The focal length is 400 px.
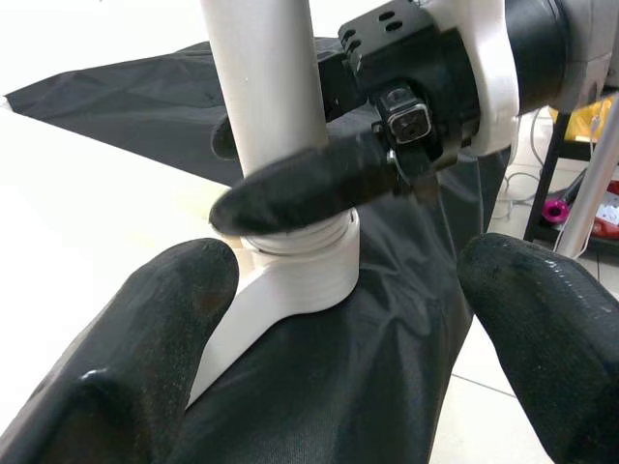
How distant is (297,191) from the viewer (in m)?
0.131

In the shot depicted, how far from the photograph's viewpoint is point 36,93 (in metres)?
0.501

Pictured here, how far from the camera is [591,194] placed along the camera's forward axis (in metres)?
0.729

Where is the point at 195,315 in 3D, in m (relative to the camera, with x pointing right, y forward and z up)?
(-0.023, 0.077, -0.017)

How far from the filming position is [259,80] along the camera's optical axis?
0.459ft

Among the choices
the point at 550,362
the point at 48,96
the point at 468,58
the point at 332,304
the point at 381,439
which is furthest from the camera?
the point at 48,96

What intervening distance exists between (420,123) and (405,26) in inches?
1.25

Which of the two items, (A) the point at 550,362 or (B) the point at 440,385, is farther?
(B) the point at 440,385

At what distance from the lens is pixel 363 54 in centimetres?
12.4

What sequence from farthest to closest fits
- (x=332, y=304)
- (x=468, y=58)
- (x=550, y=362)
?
(x=332, y=304), (x=468, y=58), (x=550, y=362)

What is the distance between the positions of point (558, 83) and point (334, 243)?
10.3 cm

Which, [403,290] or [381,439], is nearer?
[381,439]

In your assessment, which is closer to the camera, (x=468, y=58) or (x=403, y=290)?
(x=468, y=58)

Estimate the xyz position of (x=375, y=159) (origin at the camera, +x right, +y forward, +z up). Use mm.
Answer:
(20, 123, 22)

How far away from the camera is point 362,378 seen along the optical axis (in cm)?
16.6

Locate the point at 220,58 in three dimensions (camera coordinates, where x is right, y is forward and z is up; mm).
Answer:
(-34, 144, 63)

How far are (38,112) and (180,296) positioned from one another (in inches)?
19.62

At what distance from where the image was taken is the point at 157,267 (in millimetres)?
76

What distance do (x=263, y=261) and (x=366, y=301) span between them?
0.059 metres

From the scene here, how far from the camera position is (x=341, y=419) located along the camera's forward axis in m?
0.151

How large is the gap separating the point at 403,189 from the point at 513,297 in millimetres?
63

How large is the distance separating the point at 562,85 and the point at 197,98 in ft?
1.256

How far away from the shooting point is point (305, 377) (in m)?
0.164
